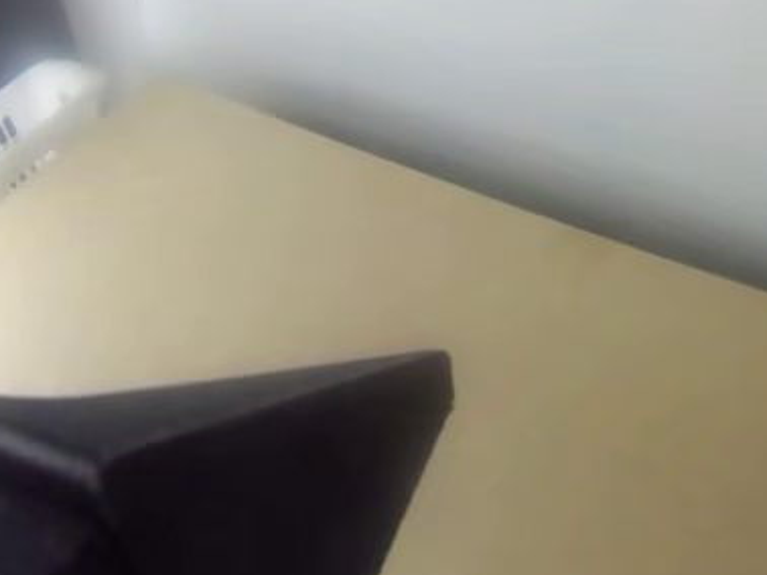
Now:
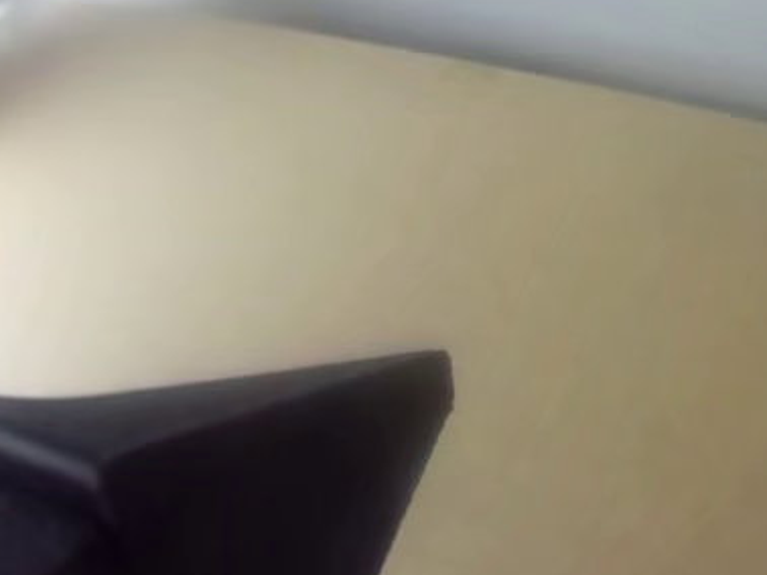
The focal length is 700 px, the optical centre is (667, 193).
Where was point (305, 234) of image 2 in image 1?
hidden
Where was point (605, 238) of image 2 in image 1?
[716, 454]
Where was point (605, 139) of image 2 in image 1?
[719, 338]
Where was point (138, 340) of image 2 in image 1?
hidden
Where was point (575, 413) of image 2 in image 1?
out of view
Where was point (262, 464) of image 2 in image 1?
on the gripper
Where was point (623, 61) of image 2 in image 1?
[733, 223]
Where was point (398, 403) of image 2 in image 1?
on the gripper
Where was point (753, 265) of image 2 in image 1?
out of view
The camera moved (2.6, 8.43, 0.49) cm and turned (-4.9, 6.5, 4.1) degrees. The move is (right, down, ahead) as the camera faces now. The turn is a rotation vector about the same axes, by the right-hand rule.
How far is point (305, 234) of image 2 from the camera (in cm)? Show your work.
Same point in image 1: hidden, so can't triangulate
Depth by eye ≈ 34.9 cm
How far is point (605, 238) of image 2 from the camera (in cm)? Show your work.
Same point in image 1: (716, 454)
Lens distortion: too large to triangulate
Depth by eye ≈ 36.2 cm
